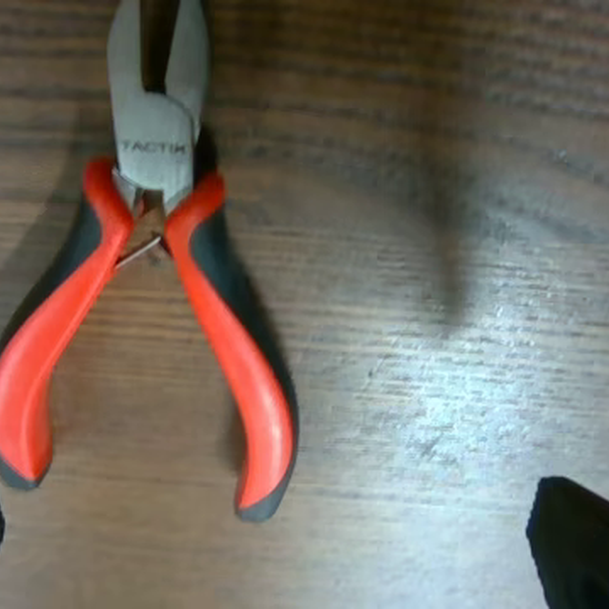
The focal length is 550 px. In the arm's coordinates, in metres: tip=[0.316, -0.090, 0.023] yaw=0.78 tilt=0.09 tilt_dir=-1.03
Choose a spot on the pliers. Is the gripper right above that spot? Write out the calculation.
Pliers: pixel (158, 117)
Where the gripper would land: (266, 424)
Error right in the picture ≈ -0.017 m
Error up in the picture ≈ 0.061 m
Picture right, in the arm's axes = (cos(yaw), sin(yaw)) = (cos(0.78), sin(0.78)) = (0.711, 0.703)
Picture up, in the arm's axes = (-sin(yaw), cos(yaw)) = (-0.703, 0.711)
Move = error right * picture right + error up * picture up = -0.017 * (0.711, 0.703) + 0.061 * (-0.703, 0.711) = (-0.055, 0.031) m
New position = tip + move = (0.316, -0.090) + (-0.055, 0.031) = (0.261, -0.059) m
Length of the move = sqrt((-0.055)^2 + 0.031^2) = 0.063 m
Lined up (within 0.02 m)? 0.063 >= 0.02, so no
